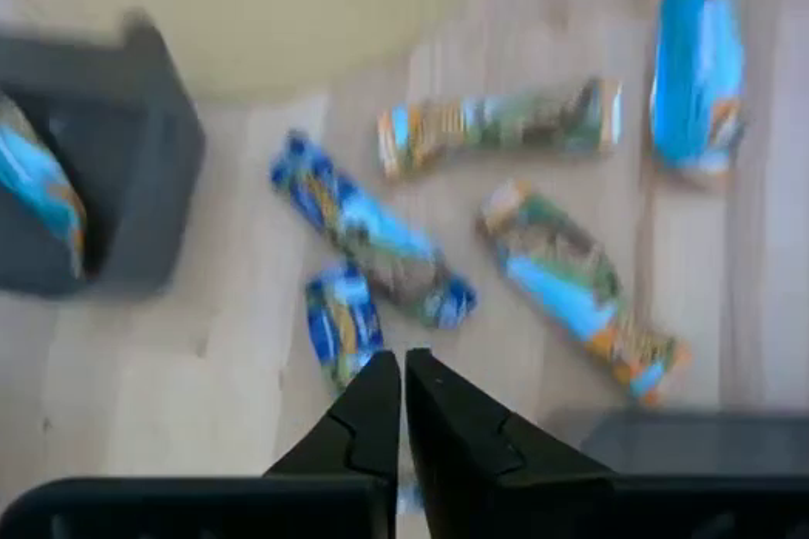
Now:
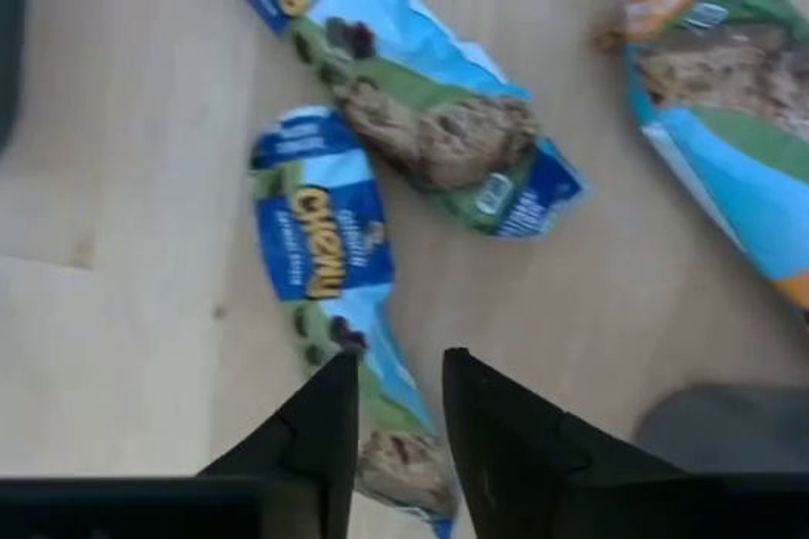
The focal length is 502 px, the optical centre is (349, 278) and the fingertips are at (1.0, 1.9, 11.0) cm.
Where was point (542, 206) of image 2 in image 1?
[456, 309]
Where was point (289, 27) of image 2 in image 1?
[327, 226]
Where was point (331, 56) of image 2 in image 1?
[347, 241]
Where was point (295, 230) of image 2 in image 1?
[331, 327]
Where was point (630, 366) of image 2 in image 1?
[525, 399]
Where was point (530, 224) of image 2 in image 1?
[451, 319]
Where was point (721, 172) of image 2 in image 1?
[547, 287]
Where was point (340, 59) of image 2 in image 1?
[352, 243]
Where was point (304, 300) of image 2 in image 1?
[336, 364]
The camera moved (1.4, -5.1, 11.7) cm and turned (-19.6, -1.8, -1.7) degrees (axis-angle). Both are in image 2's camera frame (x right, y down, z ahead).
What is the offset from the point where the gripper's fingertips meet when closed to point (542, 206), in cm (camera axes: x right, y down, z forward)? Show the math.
Match in image 1: (456, 309)
Lens distortion: small
Corrected for the turn = (456, 309) rotated by (19.6, 1.8, 1.7) degrees = (479, 137)
Disparity in y = 137 - 206 = -69 px
Pixels from centre = 137 - 278 = -141 px
Depth = (focal length * move down - pixels from centre * move ahead) / disparity = (502 * (-5.1) - (-141) * 11.7) / (-69) = (-2560.2 - (-1649.7)) / (-69) = -910.5 / (-69) = 13.2 cm
Right of the camera = (x - centre x) * depth / focal length = (542 - 349) * 13.2 / 502 = 5.1 cm
Down from the camera = (y - centre y) * depth / focal length = (206 - 278) * 13.2 / 502 = -1.9 cm
Offset = (right, down, depth) - fingertips = (5.1, -1.9, 13.2) - (1.0, 1.9, 11.0) = (4.1, -3.8, 2.2) cm
Would the fingertips close on that exact spot? no
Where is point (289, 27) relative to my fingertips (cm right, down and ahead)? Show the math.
Match in image 1: (327, 226)
Lens distortion: small
Corrected for the turn = (327, 226) rotated by (19.6, 1.8, 1.7) degrees = (346, 38)
Disparity in x = 346 - 289 = 57 px
Pixels from centre = 346 - 349 = -3 px
Depth = (focal length * move right - pixels from centre * move ahead) / disparity = (502 * 1.4 - (-3) * 11.7) / 57 = (702.8 - (-35.1)) / 57 = 737.9 / 57 = 12.9 cm
Right of the camera = (x - centre x) * depth / focal length = (289 - 349) * 12.9 / 502 = -1.5 cm
Down from the camera = (y - centre y) * depth / focal length = (27 - 278) * 12.9 / 502 = -6.5 cm
Offset = (right, down, depth) - fingertips = (-1.5, -6.5, 12.9) - (1.0, 1.9, 11.0) = (-2.5, -8.4, 1.9) cm
Would the fingertips close on that exact spot? no
